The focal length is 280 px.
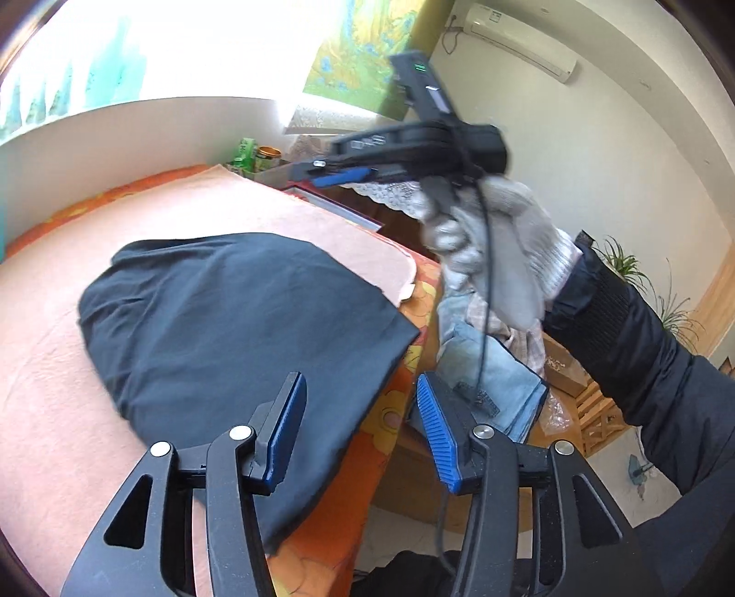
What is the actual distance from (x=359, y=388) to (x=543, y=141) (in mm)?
2136

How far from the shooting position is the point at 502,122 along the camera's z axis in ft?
4.980

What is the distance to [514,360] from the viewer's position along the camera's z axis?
0.579 meters

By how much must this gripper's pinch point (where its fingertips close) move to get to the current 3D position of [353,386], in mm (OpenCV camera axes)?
(-6, 29, 86)

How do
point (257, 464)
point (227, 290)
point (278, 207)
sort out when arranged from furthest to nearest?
point (278, 207) > point (227, 290) > point (257, 464)

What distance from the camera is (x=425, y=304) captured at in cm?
42.7

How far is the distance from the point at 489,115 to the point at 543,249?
1982 mm

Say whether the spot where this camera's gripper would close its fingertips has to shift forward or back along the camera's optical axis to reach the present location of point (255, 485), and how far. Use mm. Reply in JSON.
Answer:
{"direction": "back", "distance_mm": 69}

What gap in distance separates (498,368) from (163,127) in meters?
0.891

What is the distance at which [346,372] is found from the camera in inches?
8.95

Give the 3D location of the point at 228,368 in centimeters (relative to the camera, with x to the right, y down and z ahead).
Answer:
(-10.5, 5.0, 20.4)

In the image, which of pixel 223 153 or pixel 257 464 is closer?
pixel 257 464

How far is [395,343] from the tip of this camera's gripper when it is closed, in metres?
0.129

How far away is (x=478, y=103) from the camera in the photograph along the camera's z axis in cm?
150.8

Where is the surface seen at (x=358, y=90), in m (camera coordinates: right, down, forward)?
(-0.014, -0.920, 0.981)

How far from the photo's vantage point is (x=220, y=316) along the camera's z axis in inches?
9.20

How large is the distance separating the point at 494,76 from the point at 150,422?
232.4 cm

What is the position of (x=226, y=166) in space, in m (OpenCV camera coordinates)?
(-0.362, -0.371, 0.645)

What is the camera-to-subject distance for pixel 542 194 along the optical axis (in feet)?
5.364

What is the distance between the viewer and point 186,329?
0.701ft

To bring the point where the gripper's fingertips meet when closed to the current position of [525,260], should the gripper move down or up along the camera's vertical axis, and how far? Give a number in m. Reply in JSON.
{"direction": "up", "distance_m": 0.070}

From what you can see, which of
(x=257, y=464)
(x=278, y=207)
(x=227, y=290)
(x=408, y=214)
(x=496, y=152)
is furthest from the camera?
(x=408, y=214)

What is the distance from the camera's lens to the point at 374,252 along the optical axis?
0.501 metres

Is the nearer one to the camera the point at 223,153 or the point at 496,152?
the point at 496,152

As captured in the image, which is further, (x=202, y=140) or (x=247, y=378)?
(x=202, y=140)

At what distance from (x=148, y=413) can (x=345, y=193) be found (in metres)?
0.981

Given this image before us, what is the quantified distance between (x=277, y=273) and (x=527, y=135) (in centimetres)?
207.1
